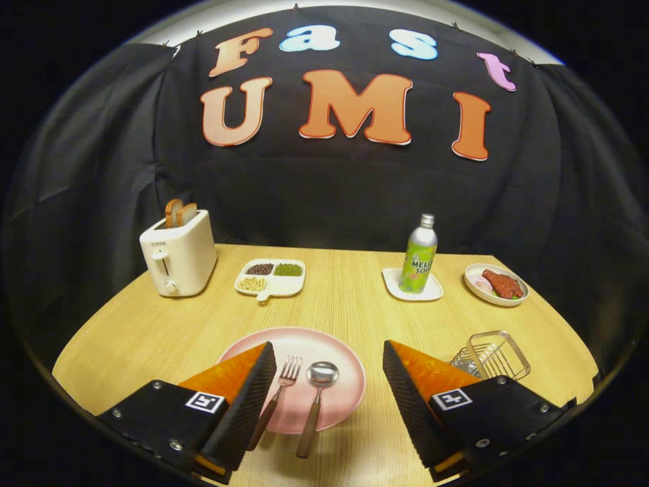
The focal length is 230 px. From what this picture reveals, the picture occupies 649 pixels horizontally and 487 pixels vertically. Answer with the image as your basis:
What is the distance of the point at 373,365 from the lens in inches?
10.95

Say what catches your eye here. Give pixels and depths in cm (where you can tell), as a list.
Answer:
- pink plate (337, 403): 21.1 cm
- fork (280, 391): 22.7 cm
- green soda bottle (419, 258): 40.8 cm
- wire cutlery holder (493, 354)
- cream toaster (179, 258): 36.6 cm
- bowl (497, 284): 42.6 cm

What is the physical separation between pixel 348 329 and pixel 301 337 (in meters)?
0.08

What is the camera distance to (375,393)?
0.750ft

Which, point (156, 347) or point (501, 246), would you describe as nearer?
point (156, 347)

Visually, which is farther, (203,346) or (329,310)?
(329,310)

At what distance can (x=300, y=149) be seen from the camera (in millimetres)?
638

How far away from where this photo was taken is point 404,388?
8.6 centimetres

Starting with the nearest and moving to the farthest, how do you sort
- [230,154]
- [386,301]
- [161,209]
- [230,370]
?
[230,370] < [386,301] < [230,154] < [161,209]

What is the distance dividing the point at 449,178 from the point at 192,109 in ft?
3.13

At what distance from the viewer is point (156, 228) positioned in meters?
0.39

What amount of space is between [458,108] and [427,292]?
0.67m

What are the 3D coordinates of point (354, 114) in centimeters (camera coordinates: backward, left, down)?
(-57.3, -8.6, -44.4)

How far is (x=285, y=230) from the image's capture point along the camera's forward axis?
2.471 ft

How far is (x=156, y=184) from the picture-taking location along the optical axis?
27.71 inches

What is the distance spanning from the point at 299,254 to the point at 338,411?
0.47m

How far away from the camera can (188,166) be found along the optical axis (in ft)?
2.27

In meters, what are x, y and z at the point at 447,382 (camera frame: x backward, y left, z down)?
(-0.076, -0.058, 0.075)
